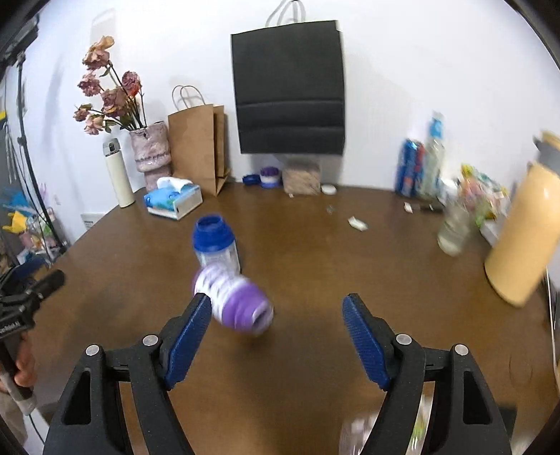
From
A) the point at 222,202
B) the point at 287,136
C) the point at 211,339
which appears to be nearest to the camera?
the point at 211,339

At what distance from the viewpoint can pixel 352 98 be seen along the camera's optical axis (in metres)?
0.50

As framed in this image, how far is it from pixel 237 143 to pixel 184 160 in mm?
173

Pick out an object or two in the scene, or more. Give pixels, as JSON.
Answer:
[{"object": "yellow jug", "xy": [527, 230]}]

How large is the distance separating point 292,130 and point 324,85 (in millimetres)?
126

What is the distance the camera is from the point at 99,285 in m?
0.32

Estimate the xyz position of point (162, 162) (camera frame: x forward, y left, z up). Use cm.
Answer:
(61.4, 37.3, 21.1)

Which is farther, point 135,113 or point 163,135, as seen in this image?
point 163,135

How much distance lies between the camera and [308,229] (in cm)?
44.5

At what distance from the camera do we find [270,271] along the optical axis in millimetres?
351

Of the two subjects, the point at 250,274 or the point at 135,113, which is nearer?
the point at 250,274

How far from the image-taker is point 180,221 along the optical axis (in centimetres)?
50.3

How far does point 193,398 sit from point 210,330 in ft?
0.32

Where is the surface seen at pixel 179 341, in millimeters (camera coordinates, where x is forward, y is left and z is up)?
(70, 39, -44)

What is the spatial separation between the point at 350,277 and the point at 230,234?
0.19 m

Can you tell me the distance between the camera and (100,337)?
8.93 inches

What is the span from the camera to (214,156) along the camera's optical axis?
1.868 ft

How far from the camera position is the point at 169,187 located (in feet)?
1.69
